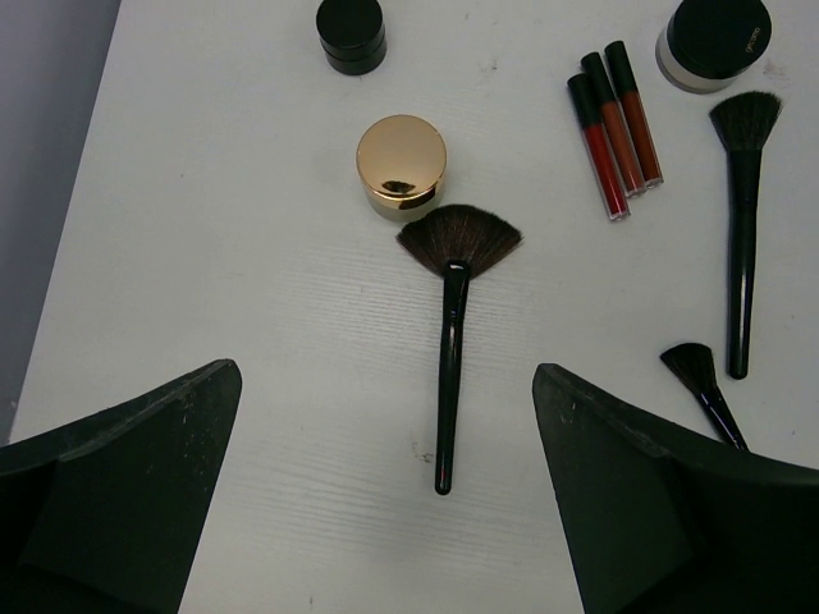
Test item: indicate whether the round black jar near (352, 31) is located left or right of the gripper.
Left, I think.

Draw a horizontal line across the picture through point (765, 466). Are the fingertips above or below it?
In the picture, the fingertips are above point (765, 466).

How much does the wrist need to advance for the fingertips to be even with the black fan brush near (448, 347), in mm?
106 mm.

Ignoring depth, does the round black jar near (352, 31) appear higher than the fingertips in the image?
Yep.

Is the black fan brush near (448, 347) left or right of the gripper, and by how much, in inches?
Estimate: 1.3 in to the right.

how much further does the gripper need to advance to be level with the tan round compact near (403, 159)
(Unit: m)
The tan round compact near (403, 159) is 0.180 m ahead.

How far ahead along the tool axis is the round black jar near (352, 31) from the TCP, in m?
Looks like 0.269 m.

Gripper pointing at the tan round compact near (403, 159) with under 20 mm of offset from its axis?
Nope.

